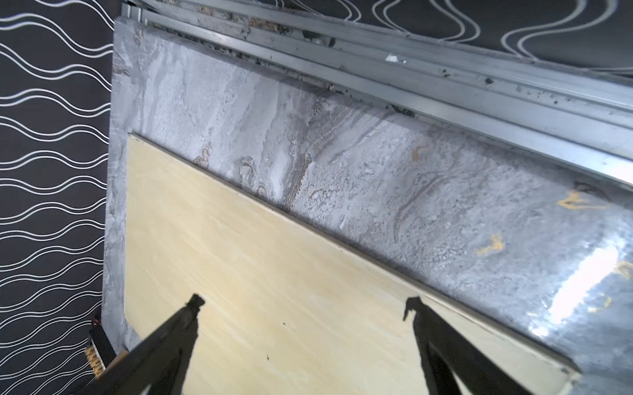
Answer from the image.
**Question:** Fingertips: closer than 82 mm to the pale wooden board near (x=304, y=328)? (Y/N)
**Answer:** N

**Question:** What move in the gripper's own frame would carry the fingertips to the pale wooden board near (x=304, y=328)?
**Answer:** left by 3 mm, then down by 97 mm, then forward by 62 mm

